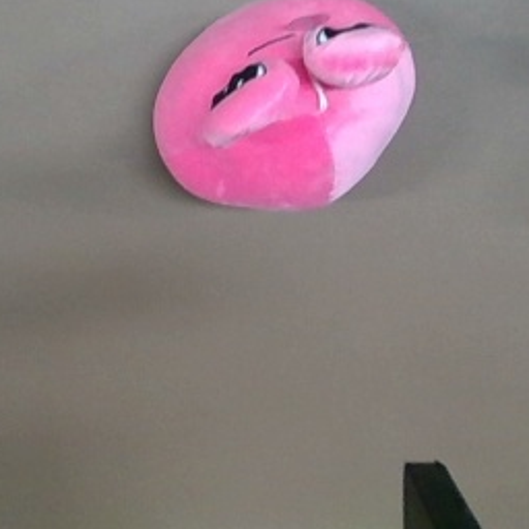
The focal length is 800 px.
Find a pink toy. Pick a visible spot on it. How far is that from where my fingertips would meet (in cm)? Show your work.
Where the fingertips would meet: at (169, 476), depth: about 16.4 cm
Pink toy: at (279, 108), depth: about 48.7 cm
Ahead = object depth - fingertip depth = 48.7 - 16.4 = 32.3 cm
Right of the fingertips: about 4.6 cm
Down from the fingertips: about -10.6 cm
Distance = sqrt(ahead^2 + right^2 + down^2) = sqrt(32.3^2 + 4.6^2 + (-10.6)^2) = 34.3 cm
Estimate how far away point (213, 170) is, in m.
0.55
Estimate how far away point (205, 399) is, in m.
0.69
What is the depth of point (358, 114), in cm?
51.3
